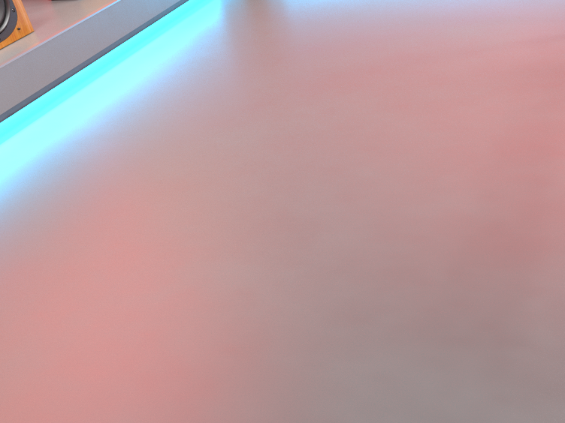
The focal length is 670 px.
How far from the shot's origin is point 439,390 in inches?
43.0

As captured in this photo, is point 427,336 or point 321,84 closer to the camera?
point 427,336

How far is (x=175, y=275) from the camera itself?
4.99ft

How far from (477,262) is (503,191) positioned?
0.84 ft

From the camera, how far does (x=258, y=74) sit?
2.47 metres

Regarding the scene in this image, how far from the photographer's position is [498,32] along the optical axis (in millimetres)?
2301

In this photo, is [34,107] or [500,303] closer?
[500,303]

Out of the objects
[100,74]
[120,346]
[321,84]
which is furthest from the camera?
[100,74]

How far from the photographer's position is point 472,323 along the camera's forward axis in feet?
3.93

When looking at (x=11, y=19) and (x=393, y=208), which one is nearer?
(x=393, y=208)

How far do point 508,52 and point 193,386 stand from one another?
60.5 inches

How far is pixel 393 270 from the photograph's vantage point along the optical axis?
53.8 inches

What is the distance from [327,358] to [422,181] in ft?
1.94

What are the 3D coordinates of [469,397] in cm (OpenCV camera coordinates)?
(30, 30, 107)

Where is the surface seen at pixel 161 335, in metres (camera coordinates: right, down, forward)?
(-0.24, 0.25, 1.36)

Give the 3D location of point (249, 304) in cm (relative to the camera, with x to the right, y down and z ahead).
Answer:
(-7, 19, 138)

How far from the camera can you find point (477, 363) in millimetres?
1120

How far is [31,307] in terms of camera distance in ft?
5.07

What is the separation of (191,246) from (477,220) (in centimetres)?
67

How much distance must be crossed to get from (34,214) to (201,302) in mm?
760

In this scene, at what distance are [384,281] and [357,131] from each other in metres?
0.68

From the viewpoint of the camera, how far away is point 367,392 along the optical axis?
1.12 metres

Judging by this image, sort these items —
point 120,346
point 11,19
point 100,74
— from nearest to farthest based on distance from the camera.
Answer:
point 120,346
point 11,19
point 100,74
